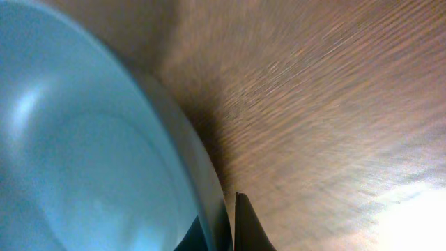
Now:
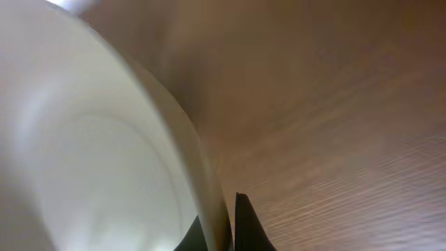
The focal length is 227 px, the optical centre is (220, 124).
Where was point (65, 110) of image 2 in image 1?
out of view
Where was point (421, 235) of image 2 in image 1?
[301, 211]
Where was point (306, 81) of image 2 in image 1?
[143, 23]
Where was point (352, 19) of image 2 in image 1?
out of view
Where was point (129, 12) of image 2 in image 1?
out of view
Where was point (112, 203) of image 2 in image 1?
out of view
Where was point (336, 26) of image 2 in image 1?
out of view
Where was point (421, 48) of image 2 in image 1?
out of view
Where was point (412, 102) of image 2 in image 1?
[274, 27]
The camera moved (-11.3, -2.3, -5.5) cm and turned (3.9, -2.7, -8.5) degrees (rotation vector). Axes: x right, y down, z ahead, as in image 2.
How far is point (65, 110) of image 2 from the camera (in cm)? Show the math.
Same point in image 1: out of view, so can't triangulate
Depth by eye ≈ 14.2 cm
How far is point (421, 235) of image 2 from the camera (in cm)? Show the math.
Same point in image 1: (301, 211)
Lens distortion: small
Corrected for the turn = (301, 211) rotated by (-3.9, 2.7, 8.5) degrees = (300, 243)
Disparity in x = 300 − 421 = -121 px
Pixels from centre = 300 − 220 = 80 px
Depth = (focal length × move right − pixels from centre × move ahead) ÷ disparity = (227 × (-11.3) − 80 × (-5.5)) ÷ (-121) = (-2565.1 − (-440)) ÷ (-121) = -2125.1 ÷ (-121) = 17.6 cm
